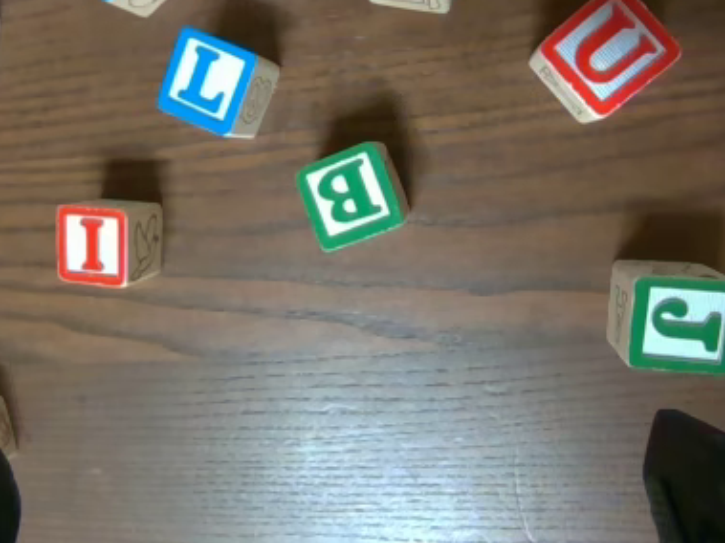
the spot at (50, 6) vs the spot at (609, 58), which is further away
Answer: The spot at (50, 6).
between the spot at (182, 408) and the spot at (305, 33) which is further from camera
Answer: The spot at (182, 408).
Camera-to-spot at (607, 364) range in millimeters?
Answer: 238 mm.
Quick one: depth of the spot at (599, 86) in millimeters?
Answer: 193 mm.
